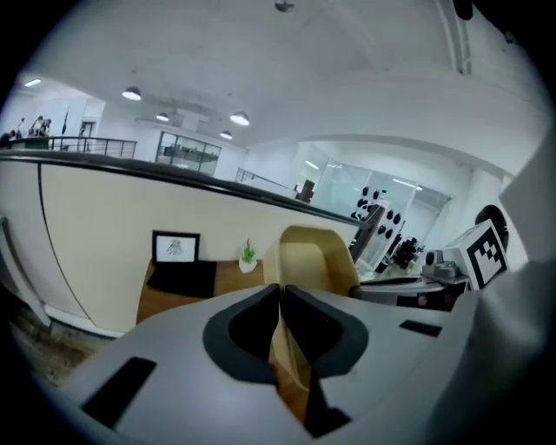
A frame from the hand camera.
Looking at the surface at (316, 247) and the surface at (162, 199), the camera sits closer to the surface at (316, 247).
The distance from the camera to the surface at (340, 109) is 175 centimetres.
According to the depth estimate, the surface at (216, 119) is 441 centimetres from the camera.
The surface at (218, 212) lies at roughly 41 centimetres from the camera.
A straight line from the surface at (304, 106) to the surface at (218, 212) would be 359 centimetres long.
